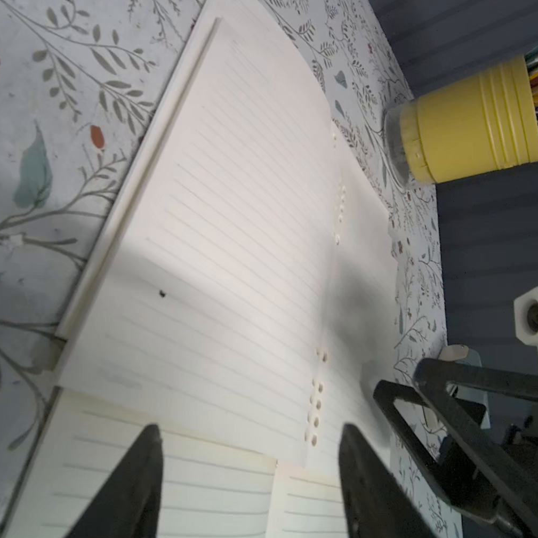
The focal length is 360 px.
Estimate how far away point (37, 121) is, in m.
0.14
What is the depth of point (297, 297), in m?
0.23
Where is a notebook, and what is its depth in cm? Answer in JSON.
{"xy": [226, 328], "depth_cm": 18.1}
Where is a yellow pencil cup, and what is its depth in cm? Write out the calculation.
Position in the image: (465, 130)
Endpoints: (452, 84), (472, 174)
Size in the image = √((472 − 452)² + (174 − 84)²) = 92 px
Real size ≈ 10.4 cm
Depth = focal length × real size ÷ size in the image = 360 × 10.4 ÷ 92 = 40.7 cm
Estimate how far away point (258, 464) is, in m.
0.19
